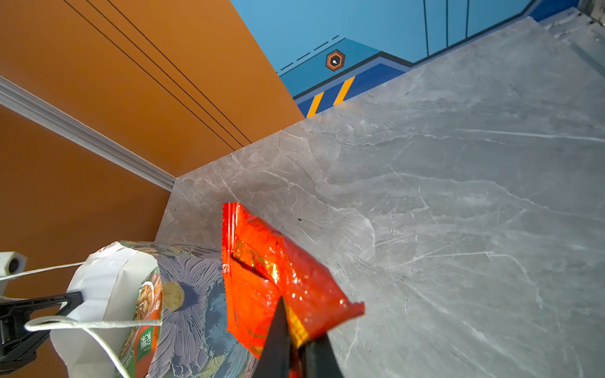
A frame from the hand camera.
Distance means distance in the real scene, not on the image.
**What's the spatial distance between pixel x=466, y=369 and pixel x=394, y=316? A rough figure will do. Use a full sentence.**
The vector from pixel x=466, y=369 to pixel x=394, y=316 has a length of 9cm.

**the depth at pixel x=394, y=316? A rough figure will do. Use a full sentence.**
Seen from the camera, pixel x=394, y=316 lies at a depth of 33cm.

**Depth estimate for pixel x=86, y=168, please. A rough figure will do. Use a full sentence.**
The scene depth at pixel x=86, y=168 is 65cm.

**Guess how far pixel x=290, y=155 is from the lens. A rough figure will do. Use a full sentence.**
Along the camera's viewing axis, pixel x=290, y=155 is 60cm out.

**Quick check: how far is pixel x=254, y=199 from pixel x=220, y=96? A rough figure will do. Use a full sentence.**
The distance from pixel x=254, y=199 to pixel x=220, y=96 is 27cm.

